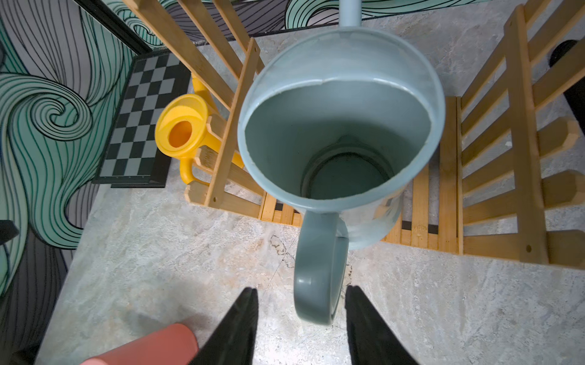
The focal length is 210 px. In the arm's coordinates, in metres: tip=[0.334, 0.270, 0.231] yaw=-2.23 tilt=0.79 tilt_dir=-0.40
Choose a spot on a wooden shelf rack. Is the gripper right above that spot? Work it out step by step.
Wooden shelf rack: at (519, 158)
Going straight down, the gripper lands at: (305, 292)
Error right in the picture: about 0.163 m
Error up in the picture: about 0.087 m
Picture right, in the arm's axes = (cos(yaw), sin(yaw)) = (cos(-2.23), sin(-2.23)) = (-0.612, -0.790)
Picture up, in the arm's axes = (-sin(yaw), cos(yaw)) = (0.790, -0.612)
Move = error right * picture right + error up * picture up = 0.163 * (-0.612, -0.790) + 0.087 * (0.790, -0.612) = (-0.031, -0.182) m
New position = tip + move = (0.334, 0.270) + (-0.031, -0.182) = (0.303, 0.088) m
Length of the move = sqrt((-0.031)^2 + (-0.182)^2) = 0.185 m
Lined up (within 0.02 m)? 0.185 >= 0.02, so no
